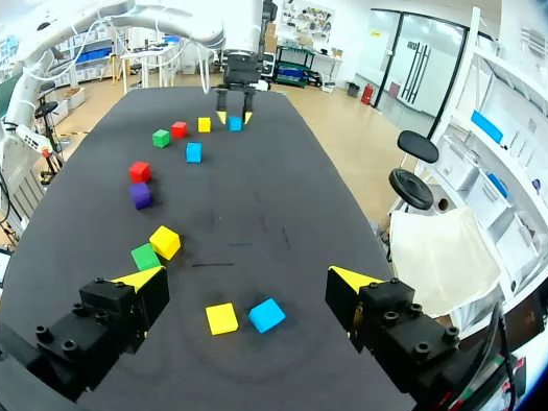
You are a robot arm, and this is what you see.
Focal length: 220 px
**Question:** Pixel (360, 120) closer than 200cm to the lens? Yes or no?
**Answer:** no

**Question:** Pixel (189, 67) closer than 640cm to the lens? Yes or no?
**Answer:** yes

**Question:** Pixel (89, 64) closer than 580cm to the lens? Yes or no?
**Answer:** yes

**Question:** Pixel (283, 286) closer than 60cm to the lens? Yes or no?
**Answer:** yes

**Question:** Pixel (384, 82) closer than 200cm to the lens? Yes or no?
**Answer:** no

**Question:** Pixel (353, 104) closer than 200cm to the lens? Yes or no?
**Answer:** no

